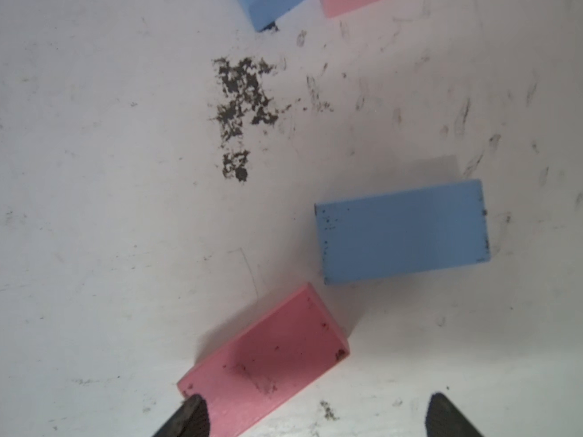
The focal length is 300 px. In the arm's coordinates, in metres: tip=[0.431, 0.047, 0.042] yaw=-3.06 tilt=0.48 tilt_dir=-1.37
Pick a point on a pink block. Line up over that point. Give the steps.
Pink block: at (282, 352)
Where the gripper would land: (323, 371)
Error right in the picture ~ -0.014 m
Error up in the picture ~ 0.012 m
Picture right, in the arm's axes = (cos(yaw), sin(yaw)) = (cos(-3.06), sin(-3.06)) = (-0.997, -0.082)
Picture up, in the arm's axes = (-sin(yaw), cos(yaw)) = (0.082, -0.997)
Move = error right * picture right + error up * picture up = -0.014 * (-0.997, -0.082) + 0.012 * (0.082, -0.997) = (0.015, -0.011) m
New position = tip + move = (0.431, 0.047) + (0.015, -0.011) = (0.446, 0.036) m
Length of the move = sqrt(0.015**2 + (-0.011)**2) = 0.019 m
Already lined up (within 0.02 m)? 0.019 < 0.02, so yes
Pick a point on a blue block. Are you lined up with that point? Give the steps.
Blue block: at (413, 230)
Where the gripper would land: (323, 371)
Error right in the picture ~ 0.033 m
Error up in the picture ~ 0.055 m
Picture right, in the arm's axes = (cos(yaw), sin(yaw)) = (cos(-3.06), sin(-3.06)) = (-0.997, -0.082)
Picture up, in the arm's axes = (-sin(yaw), cos(yaw)) = (0.082, -0.997)
Move = error right * picture right + error up * picture up = 0.033 * (-0.997, -0.082) + 0.055 * (0.082, -0.997) = (-0.028, -0.058) m
New position = tip + move = (0.431, 0.047) + (-0.028, -0.058) = (0.403, -0.011) m
Length of the move = sqrt((-0.028)**2 + (-0.058)**2) = 0.064 m
Lined up (within 0.02 m)? 0.064 >= 0.02, so no
